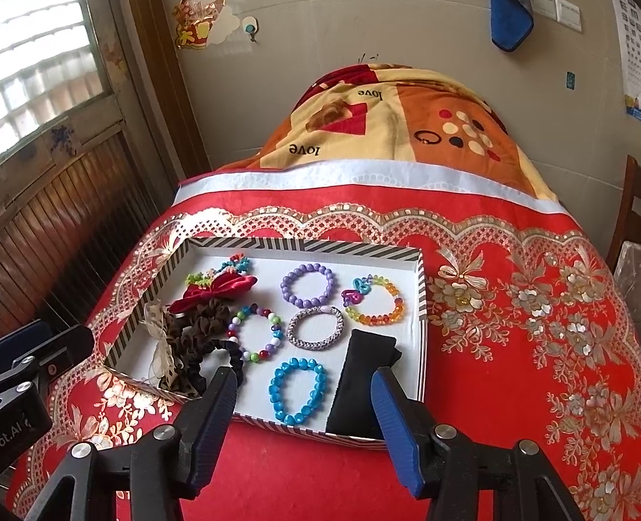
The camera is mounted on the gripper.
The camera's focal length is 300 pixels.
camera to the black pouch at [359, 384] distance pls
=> About 232 mm from the camera.
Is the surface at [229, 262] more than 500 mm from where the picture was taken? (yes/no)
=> no
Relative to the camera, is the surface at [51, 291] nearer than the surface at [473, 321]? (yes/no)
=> no
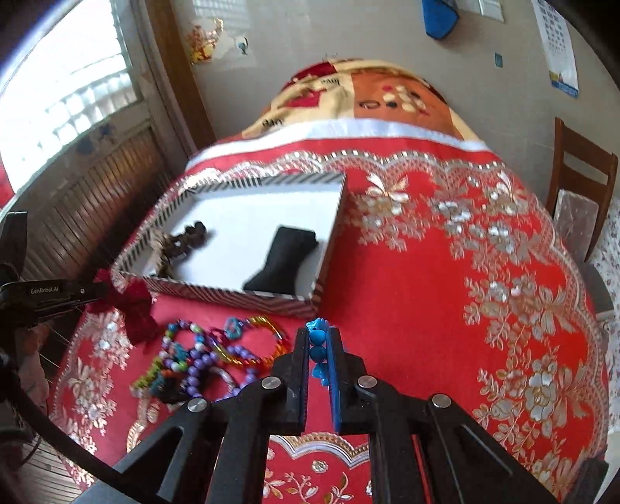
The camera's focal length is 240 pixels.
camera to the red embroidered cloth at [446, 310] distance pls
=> About 207 mm from the camera.
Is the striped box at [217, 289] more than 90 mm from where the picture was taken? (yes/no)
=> yes
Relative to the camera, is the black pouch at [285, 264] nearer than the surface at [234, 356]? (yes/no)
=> no
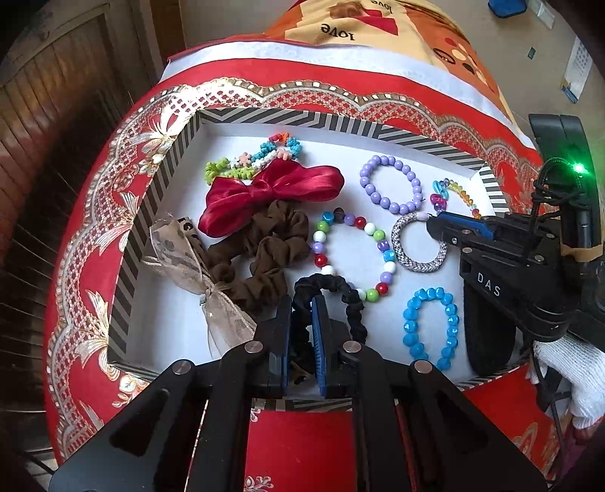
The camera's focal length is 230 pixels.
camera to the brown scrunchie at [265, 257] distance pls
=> About 146 mm from the camera.
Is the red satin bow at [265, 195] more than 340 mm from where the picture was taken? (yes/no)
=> no
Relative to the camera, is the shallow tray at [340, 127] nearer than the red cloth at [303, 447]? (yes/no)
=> no
